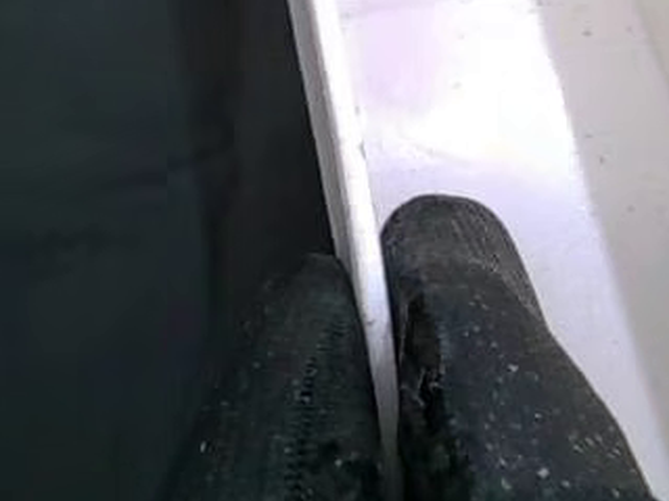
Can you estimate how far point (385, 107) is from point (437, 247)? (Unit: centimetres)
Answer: 8.2 cm.
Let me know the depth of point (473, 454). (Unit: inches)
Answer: 2.5 in.
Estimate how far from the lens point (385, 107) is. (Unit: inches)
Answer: 6.1 in.
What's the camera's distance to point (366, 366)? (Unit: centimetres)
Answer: 7.3 cm.
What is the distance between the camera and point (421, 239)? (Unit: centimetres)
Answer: 7.9 cm.
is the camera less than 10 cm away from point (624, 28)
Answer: No.
